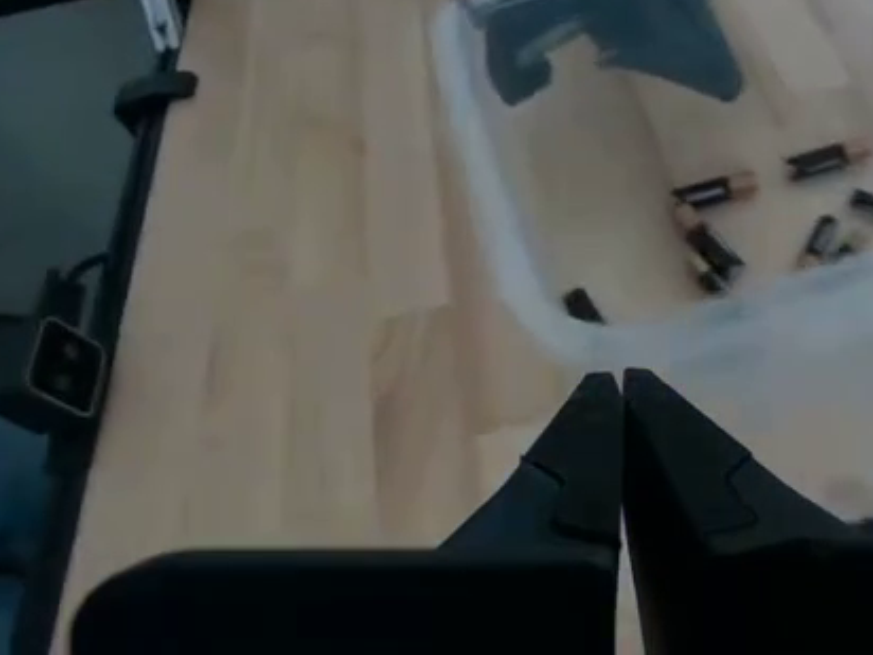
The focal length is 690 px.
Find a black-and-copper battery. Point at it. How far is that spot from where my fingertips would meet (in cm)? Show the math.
Where the fingertips would meet: at (606, 393), depth ≈ 10.9 cm
Black-and-copper battery: at (719, 189), depth ≈ 39.6 cm
Forward = object depth − fingertip depth = 39.6 − 10.9 = 28.7 cm
Right of the fingertips ≈ 9.3 cm
Down from the fingertips ≈ -6.8 cm
Distance = √(forward² + right² + down²) = √(28.7² + 9.3² + (-6.8)²) = 30.9 cm
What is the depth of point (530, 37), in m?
0.344
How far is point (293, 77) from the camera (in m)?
0.505
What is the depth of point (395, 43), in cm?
51.4
